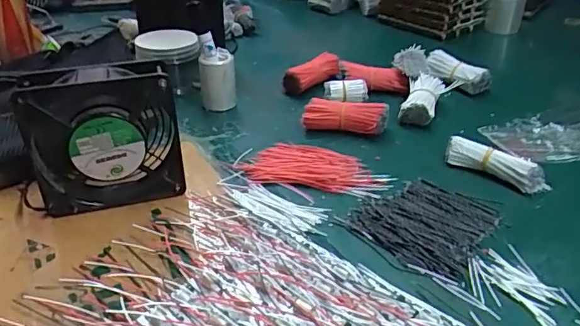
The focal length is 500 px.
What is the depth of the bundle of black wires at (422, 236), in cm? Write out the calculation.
Edge pixels: (360, 203), (478, 247)
Physical size ≈ 10.9 cm
Size in the image = sqrt((478 - 360)^2 + (247 - 203)^2) = 126 px
Depth = focal length * physical size / size in the image = 500 * 10.9 / 126 = 43.3 cm
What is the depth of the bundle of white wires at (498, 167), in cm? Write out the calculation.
Edge pixels: (446, 147), (551, 188)
Physical size ≈ 11.0 cm
Size in the image = sqrt((551 - 446)^2 + (188 - 147)^2) = 113 px
Depth = focal length * physical size / size in the image = 500 * 11.0 / 113 = 48.7 cm
